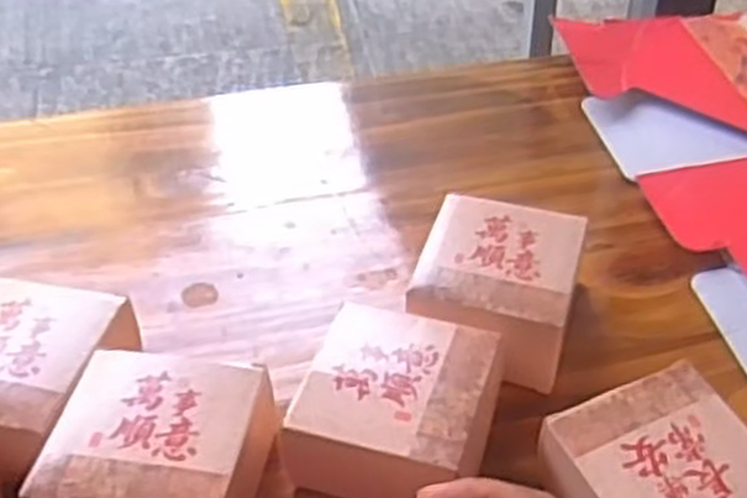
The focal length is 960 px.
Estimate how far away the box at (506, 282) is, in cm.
53.6
